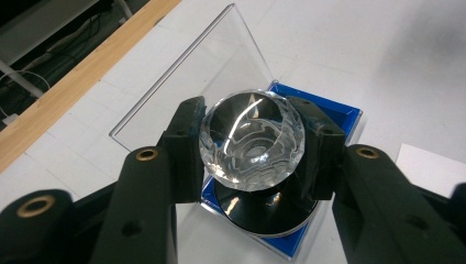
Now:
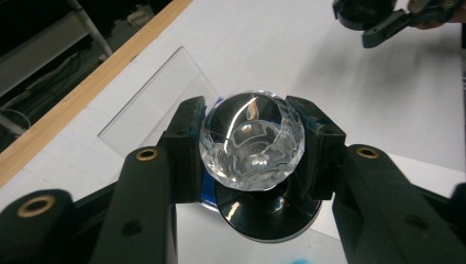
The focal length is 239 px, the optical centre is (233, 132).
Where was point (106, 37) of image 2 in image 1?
[126, 0]
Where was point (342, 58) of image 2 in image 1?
[447, 34]
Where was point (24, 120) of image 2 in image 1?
[44, 84]
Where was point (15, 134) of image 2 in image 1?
[36, 98]
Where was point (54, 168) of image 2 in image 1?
[60, 156]
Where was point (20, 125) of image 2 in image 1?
[40, 89]
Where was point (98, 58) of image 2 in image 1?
[118, 22]
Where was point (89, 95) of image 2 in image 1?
[105, 64]
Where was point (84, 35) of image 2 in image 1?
out of view
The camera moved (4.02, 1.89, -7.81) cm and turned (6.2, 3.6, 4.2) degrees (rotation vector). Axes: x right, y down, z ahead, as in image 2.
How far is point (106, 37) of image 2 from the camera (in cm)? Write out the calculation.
Same point in image 1: (126, 0)
Lens distortion: small
Corrected for the turn = (126, 0) rotated by (-6.2, -3.6, -4.2) degrees = (105, 37)
Parallax in x = 105 − 106 = -1 px, too small to triangulate
Depth by eye ≈ 192.5 cm
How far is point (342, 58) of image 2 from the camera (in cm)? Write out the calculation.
Same point in image 1: (447, 34)
Lens distortion: small
Corrected for the turn = (447, 34) rotated by (-6.2, -3.6, -4.2) degrees = (408, 54)
Parallax in x = 408 − 342 = 66 px
Pixels from centre = 408 − 233 = 175 px
Depth = (focal length × move right − pixels from centre × move ahead) ÷ parallax = (239 × 4.02 − 175 × (-7.81)) ÷ 66 = (960.78 − (-1366.75)) ÷ 66 = 2327.53 ÷ 66 = 35.3 cm
